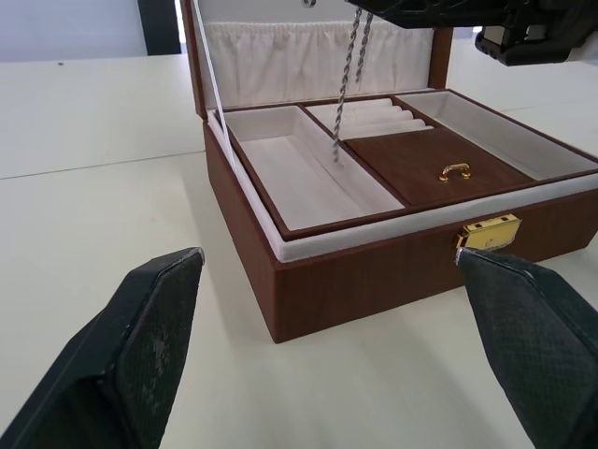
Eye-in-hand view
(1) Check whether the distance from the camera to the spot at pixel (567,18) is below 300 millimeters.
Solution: yes
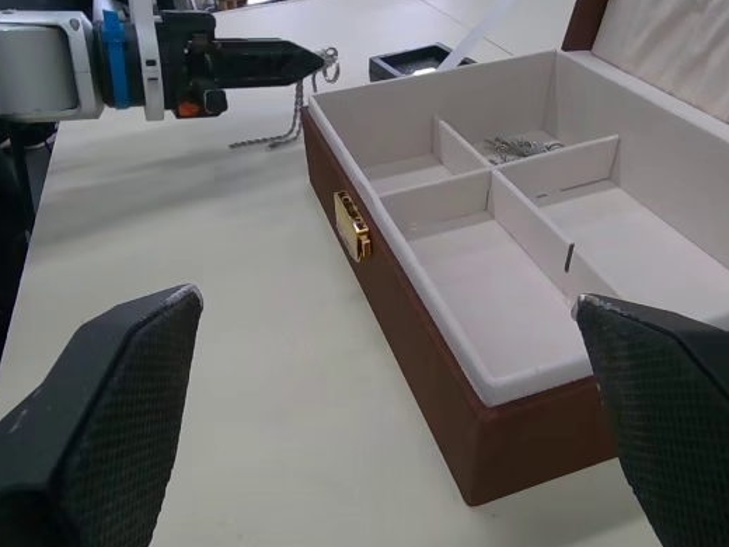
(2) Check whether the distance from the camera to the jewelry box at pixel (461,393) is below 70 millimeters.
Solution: no
